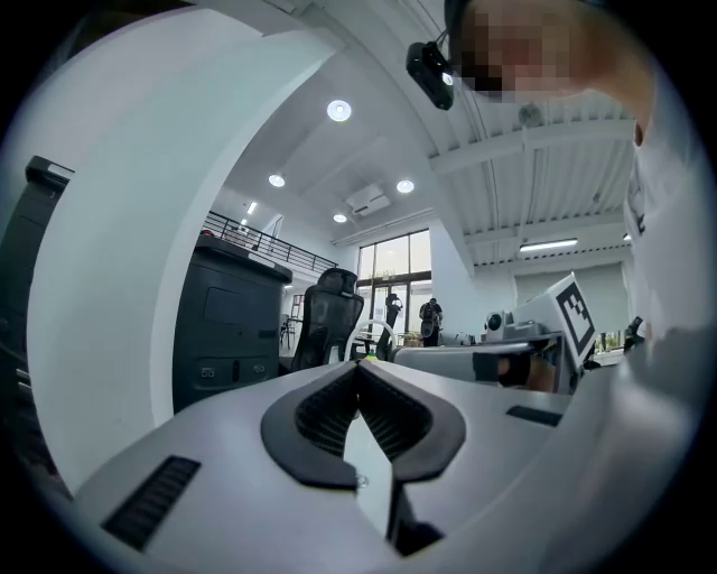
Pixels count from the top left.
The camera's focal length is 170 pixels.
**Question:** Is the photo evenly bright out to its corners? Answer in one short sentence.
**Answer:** No, the corners are black around the round fisheye view.

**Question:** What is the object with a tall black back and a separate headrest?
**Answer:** An office chair

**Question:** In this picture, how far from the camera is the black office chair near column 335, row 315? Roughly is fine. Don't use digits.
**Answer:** one hundred eight centimetres

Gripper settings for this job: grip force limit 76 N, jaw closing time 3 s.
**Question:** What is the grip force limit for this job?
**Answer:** 76 N

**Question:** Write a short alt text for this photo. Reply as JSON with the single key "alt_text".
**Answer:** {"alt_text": "Fisheye view past a gripper's black jaws into a bright white room with a high ceiling, furniture and people."}

